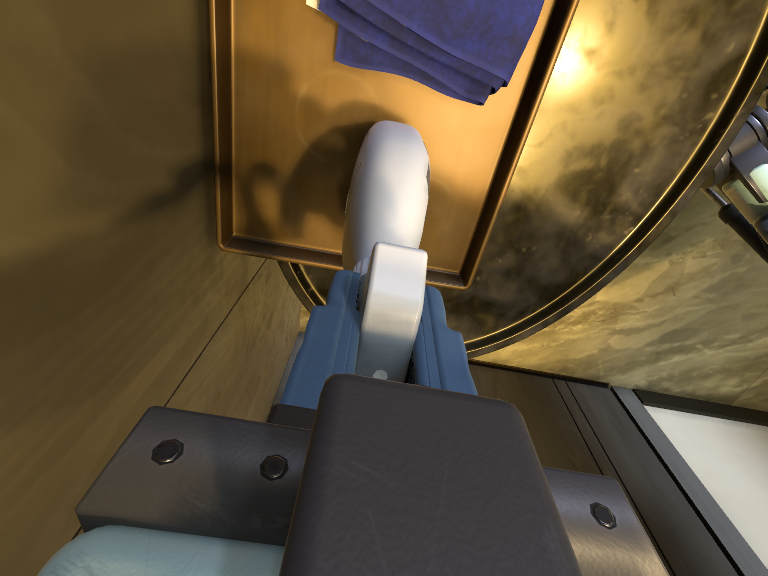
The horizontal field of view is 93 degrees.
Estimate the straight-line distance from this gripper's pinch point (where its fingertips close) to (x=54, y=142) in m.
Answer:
0.165

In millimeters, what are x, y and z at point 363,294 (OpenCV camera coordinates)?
(-8, 2, 135)

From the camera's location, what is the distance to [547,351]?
1180mm

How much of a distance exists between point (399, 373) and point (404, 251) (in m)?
0.041

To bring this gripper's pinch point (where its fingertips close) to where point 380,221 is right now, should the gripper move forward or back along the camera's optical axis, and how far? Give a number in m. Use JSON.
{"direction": "forward", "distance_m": 0.028}

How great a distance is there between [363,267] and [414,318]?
0.053m

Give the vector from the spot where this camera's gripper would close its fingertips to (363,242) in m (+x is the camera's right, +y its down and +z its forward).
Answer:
(-0.010, -0.031, 0.027)

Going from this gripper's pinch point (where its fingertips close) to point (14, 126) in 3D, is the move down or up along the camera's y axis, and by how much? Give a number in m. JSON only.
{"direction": "up", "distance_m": 0.072}

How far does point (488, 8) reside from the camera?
0.260 metres

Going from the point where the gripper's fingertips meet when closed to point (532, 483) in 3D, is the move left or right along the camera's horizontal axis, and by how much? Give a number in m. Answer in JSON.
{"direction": "right", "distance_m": 0.019}

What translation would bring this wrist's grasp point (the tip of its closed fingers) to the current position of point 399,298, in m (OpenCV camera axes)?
(0.006, -0.004, -0.042)

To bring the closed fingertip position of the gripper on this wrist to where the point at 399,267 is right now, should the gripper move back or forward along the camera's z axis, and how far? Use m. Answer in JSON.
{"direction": "back", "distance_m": 0.038}

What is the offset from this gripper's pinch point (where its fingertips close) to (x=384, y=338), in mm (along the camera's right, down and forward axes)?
(1, 9, -39)

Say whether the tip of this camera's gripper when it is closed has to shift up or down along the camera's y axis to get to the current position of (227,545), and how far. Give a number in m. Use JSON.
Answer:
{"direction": "down", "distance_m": 0.029}

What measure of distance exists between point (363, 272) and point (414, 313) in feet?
0.158

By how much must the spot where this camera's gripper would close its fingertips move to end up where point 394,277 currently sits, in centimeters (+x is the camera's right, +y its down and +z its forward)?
(0.4, -1.1, -3.9)

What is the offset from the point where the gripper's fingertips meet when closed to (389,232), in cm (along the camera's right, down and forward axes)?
(0.3, -3.5, 2.5)

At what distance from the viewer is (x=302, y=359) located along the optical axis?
0.100 metres

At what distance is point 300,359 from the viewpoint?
100 mm

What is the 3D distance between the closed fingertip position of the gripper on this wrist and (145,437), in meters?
0.105
